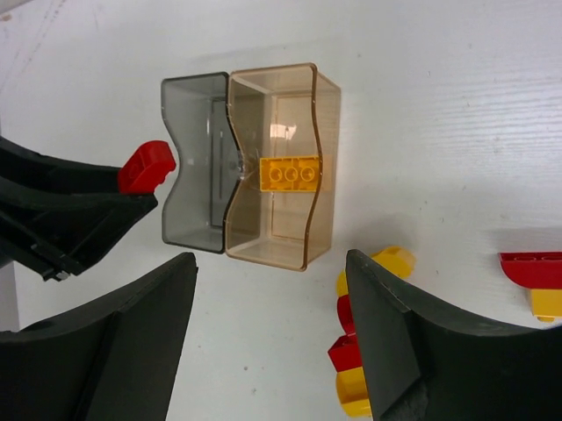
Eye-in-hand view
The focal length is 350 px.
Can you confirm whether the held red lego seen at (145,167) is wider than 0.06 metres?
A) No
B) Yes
A)
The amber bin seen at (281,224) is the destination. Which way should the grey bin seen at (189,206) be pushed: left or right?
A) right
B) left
A)
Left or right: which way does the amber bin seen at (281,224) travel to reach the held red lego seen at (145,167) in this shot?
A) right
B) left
B)
